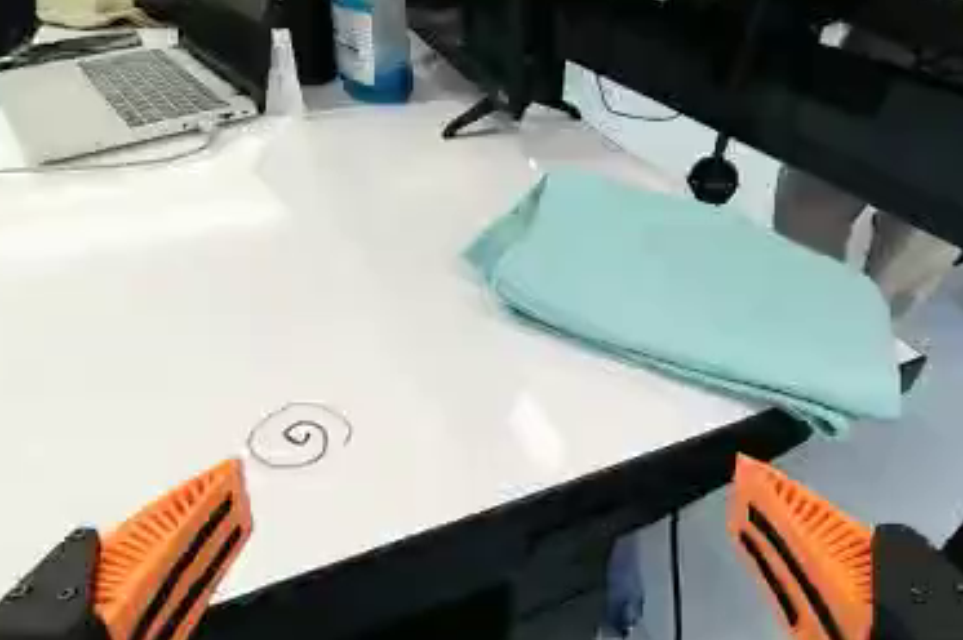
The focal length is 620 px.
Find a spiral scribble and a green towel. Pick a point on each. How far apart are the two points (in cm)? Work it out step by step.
Spiral scribble: at (300, 440), depth ≈ 31.9 cm
Green towel: at (693, 295), depth ≈ 39.3 cm
Offset across the image ≈ 24.2 cm
Depth offset = 39.3 - 31.9 = 7.4 cm
Distance = √(offset across the image² + depth offset²) = √(24.2² + 7.4²) = 25.3 cm
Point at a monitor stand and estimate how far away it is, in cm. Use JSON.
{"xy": [512, 104], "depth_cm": 55.6}
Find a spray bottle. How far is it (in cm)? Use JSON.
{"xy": [370, 21], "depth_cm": 64.9}
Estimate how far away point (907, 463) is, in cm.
129.2
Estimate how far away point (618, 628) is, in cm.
101.8
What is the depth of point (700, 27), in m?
0.628
